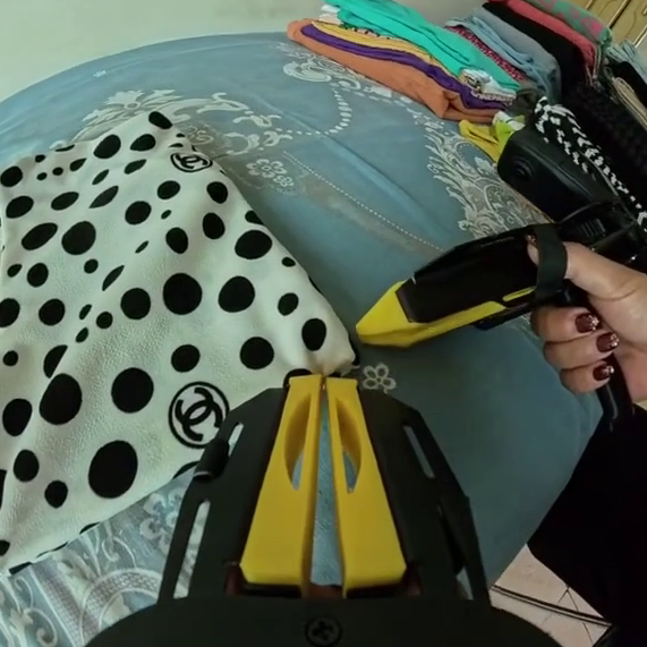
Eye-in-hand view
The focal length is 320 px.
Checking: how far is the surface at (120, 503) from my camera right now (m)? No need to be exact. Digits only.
0.16
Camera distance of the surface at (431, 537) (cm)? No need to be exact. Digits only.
6
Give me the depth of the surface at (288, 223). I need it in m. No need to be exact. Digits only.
0.34
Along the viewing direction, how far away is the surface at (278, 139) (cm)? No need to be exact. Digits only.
44
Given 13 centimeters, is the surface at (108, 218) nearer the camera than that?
no
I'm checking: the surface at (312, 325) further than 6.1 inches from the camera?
yes
